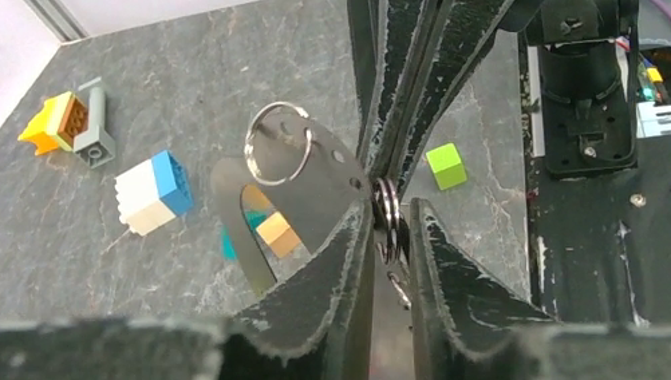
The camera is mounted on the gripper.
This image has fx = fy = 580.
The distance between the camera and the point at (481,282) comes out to 0.092 meters.
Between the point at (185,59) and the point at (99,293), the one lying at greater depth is the point at (185,59).
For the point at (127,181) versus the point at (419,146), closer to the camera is the point at (419,146).
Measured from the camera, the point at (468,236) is 0.452 meters away.
